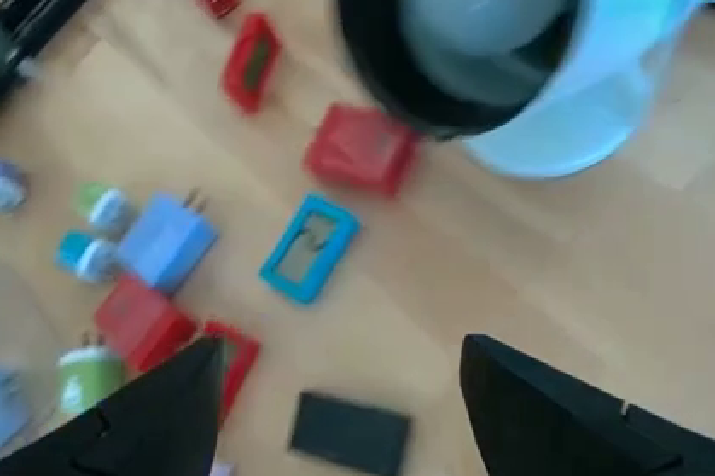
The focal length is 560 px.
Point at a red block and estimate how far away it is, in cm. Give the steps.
Position in the image: (360, 150)
Edge pixels: (319, 129), (405, 172)
Size in the image = √((405 - 319)² + (172 - 129)²) = 96 px
Physical size ≈ 6.0 cm
Distance = focal length · physical size / size in the image = 560 · 6.0 / 96 = 35.0 cm
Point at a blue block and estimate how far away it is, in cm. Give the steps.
Position in the image: (171, 236)
Edge pixels: (140, 278), (191, 209)
Size in the image = √((191 - 140)² + (278 - 209)²) = 86 px
Physical size ≈ 5.6 cm
Distance = focal length · physical size / size in the image = 560 · 5.6 / 86 = 36.5 cm
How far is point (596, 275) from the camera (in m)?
0.288
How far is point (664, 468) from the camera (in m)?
0.059
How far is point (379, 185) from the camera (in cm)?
33.0
